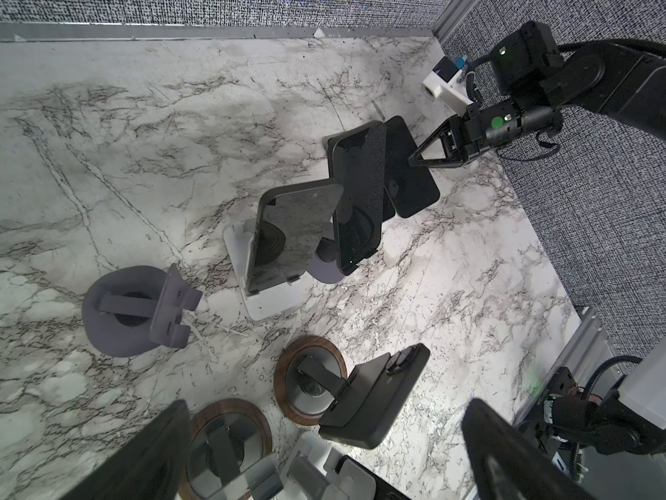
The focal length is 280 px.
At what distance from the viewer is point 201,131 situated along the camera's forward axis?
36.0 centimetres

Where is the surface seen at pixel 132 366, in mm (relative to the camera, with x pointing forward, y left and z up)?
(265, 196, -106)

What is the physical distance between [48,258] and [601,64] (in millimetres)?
621

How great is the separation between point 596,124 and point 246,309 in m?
0.734

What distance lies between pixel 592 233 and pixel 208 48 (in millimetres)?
818

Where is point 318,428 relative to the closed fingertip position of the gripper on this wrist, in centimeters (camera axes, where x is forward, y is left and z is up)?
(23.2, 1.4, -14.4)

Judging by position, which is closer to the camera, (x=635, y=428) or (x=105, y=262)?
(x=105, y=262)

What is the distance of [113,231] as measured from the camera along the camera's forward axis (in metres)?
0.288

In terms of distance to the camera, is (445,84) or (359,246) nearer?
(359,246)

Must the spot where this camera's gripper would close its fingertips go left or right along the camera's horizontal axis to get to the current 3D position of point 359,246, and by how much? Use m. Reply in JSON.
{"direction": "right", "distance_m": 0.035}

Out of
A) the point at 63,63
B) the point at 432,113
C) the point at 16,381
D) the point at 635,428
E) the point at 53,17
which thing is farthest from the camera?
the point at 432,113

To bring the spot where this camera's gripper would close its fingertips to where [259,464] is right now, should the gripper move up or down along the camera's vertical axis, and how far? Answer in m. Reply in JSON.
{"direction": "down", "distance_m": 0.075}

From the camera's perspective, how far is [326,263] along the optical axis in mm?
388

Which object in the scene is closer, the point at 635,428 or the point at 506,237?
the point at 635,428

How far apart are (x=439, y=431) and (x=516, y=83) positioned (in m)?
0.476

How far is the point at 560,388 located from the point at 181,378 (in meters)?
0.645

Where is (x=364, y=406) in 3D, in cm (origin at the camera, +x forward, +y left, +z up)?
(19.5, -2.2, -10.3)

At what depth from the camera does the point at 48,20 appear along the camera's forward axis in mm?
330

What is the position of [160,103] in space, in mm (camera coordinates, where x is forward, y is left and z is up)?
(346, 215, 171)

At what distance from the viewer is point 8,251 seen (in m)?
0.248

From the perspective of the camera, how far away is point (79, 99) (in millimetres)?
307

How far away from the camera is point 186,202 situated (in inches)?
12.94

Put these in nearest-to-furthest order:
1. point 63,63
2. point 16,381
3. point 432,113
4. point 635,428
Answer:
point 16,381
point 63,63
point 635,428
point 432,113

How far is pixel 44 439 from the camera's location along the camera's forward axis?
0.741 ft

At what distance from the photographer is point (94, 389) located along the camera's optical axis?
0.248m

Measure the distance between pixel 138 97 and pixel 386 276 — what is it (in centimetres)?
39.3

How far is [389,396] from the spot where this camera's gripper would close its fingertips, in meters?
0.090
